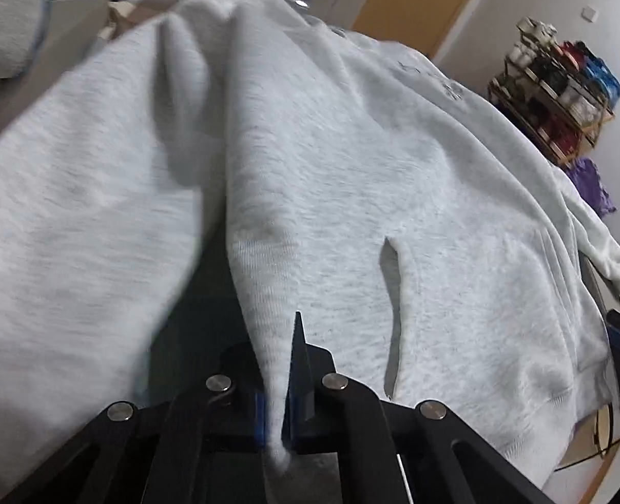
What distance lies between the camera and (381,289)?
6.09 inches

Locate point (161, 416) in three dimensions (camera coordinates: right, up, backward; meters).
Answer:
(-0.035, -0.041, -0.064)

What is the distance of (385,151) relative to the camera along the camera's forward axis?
22.3 centimetres

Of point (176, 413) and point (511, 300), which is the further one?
point (511, 300)

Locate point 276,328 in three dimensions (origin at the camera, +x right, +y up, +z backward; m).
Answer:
(-0.010, -0.023, -0.092)

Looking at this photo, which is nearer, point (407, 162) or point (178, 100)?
point (178, 100)

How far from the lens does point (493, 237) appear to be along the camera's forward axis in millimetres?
220

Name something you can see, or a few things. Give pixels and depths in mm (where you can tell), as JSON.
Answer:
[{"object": "shoe rack", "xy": [557, 97]}, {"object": "grey sweatshirt", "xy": [352, 179], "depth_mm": 190}]

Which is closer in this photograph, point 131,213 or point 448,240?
point 131,213

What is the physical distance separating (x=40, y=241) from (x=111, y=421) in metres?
0.080

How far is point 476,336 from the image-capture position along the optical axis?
0.163 metres

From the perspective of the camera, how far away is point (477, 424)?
131mm

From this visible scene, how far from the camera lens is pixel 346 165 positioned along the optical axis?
0.195 metres

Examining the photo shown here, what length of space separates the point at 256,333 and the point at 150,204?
0.247 ft

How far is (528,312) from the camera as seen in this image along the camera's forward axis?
0.189m

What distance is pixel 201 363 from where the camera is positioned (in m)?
0.106

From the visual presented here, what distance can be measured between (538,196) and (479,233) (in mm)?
160
